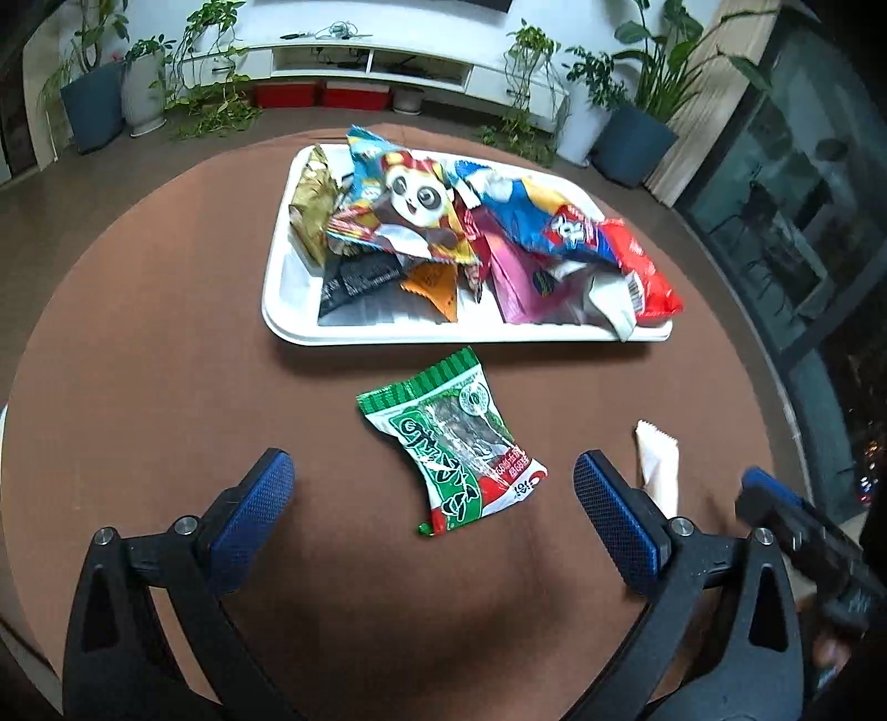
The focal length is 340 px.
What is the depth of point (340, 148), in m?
0.25
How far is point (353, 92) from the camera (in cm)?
140.6
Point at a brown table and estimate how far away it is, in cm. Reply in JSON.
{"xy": [138, 361], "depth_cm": 15.0}
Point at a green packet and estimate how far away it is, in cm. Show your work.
Position in the image: (452, 443)
Edge pixels: (420, 372), (491, 514)
Apparent size = sqrt((491 - 420)^2 + (514 - 372)^2) = 159 px
Real size: about 7.9 cm
Depth = focal length * real size / apparent size = 340 * 7.9 / 159 = 16.9 cm
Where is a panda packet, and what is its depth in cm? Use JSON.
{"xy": [410, 204], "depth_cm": 16.8}
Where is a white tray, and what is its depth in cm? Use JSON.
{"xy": [289, 310], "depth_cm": 16.5}
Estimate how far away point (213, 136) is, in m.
1.15
